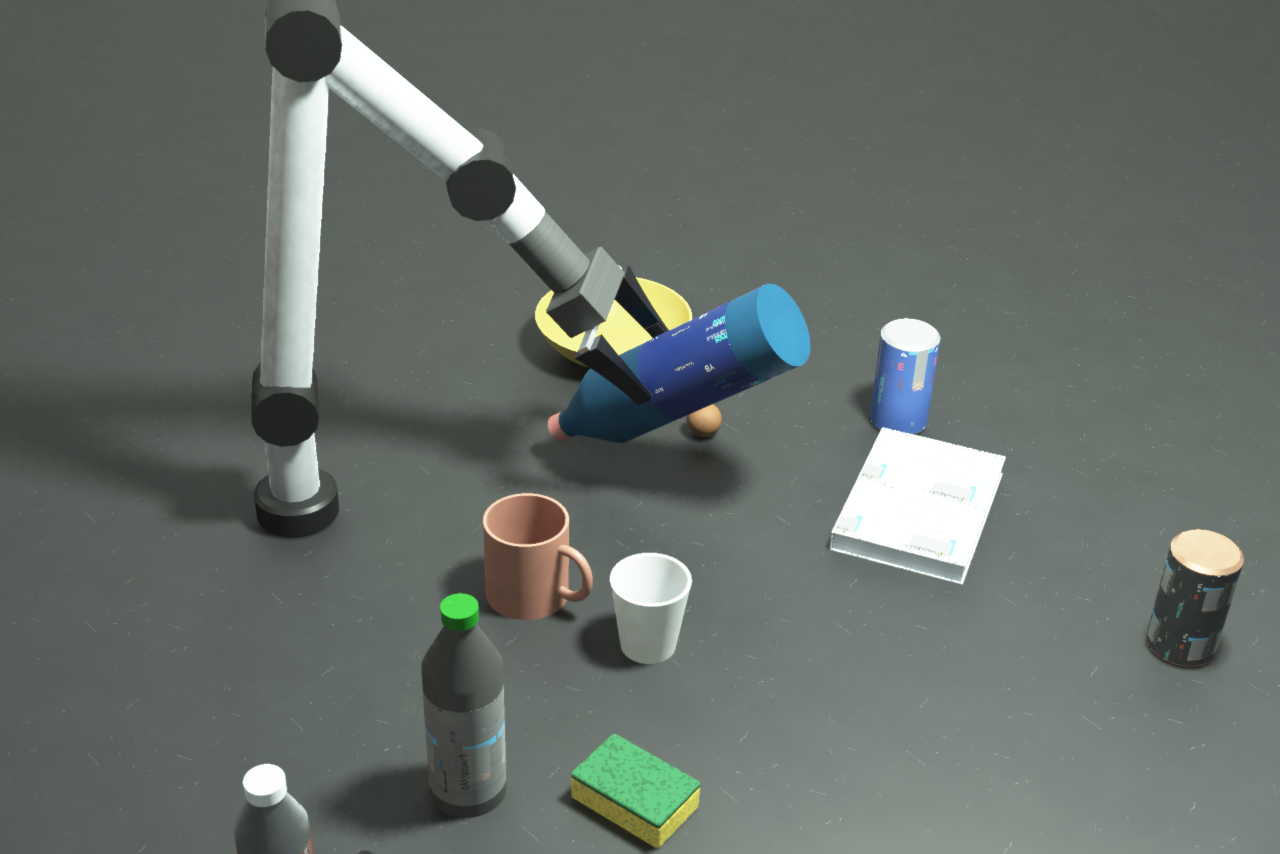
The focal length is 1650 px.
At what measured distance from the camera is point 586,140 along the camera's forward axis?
249.7 centimetres

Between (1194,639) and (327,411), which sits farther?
(327,411)

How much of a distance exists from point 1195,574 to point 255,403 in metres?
0.908

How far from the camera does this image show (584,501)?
5.794ft

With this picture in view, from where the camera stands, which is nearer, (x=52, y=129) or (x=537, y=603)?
(x=537, y=603)

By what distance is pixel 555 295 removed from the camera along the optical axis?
1652mm

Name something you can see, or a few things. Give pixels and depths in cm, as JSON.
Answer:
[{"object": "mug", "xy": [531, 567], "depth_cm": 157.1}]

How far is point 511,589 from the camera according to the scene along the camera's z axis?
1.589 metres

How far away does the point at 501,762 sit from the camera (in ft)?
4.568

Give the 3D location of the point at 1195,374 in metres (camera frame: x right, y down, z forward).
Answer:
(0.677, -0.064, 2.005)

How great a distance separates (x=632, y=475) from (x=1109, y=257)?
830 mm

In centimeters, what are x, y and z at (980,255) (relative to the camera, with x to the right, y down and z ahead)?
(46.3, -23.3, 223.6)

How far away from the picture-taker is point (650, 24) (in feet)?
9.476

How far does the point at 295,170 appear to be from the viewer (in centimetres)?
148.6

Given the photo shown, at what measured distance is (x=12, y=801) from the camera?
1403mm

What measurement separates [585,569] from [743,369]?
253 mm

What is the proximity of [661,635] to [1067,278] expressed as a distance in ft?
3.081

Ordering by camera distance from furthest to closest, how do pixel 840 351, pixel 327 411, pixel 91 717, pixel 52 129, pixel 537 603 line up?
1. pixel 52 129
2. pixel 840 351
3. pixel 327 411
4. pixel 537 603
5. pixel 91 717
